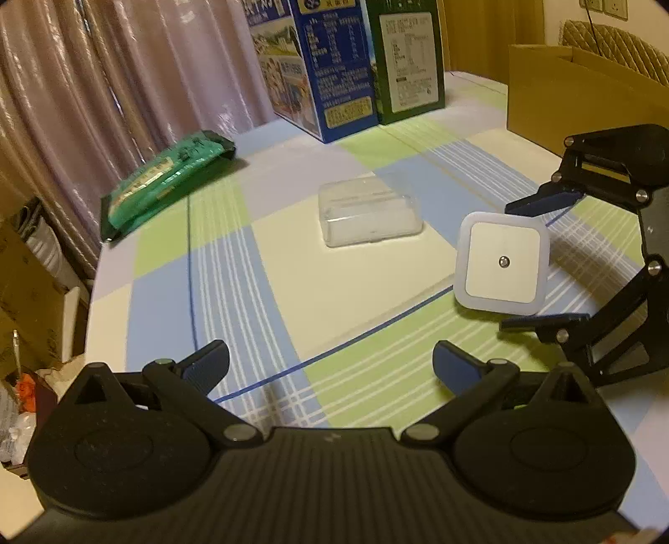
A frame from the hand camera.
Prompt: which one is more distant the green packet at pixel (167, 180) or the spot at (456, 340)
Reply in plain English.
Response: The farther one is the green packet at pixel (167, 180).

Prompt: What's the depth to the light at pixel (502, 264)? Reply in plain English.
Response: I'd say 17.7 cm.

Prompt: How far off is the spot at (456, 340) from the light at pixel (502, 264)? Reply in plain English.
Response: I get 5.7 cm.

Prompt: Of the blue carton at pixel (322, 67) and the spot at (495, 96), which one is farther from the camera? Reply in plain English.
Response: I'd go with the spot at (495, 96).

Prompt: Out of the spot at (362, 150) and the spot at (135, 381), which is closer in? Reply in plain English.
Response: The spot at (135, 381).

